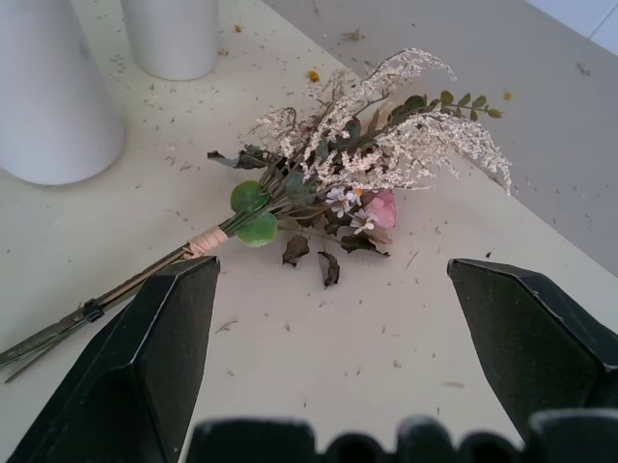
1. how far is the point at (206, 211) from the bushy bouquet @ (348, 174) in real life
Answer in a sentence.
The real-world distance between the bushy bouquet @ (348, 174) and the point at (206, 211) is approximately 0.109m.
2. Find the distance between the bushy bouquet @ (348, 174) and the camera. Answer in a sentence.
Seen from the camera, the bushy bouquet @ (348, 174) lies at a depth of 0.242m.
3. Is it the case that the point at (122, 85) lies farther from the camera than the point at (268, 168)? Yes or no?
Yes.
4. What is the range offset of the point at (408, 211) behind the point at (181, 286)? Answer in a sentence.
Compared with the point at (181, 286), the point at (408, 211) is farther from the lens by 0.248m.
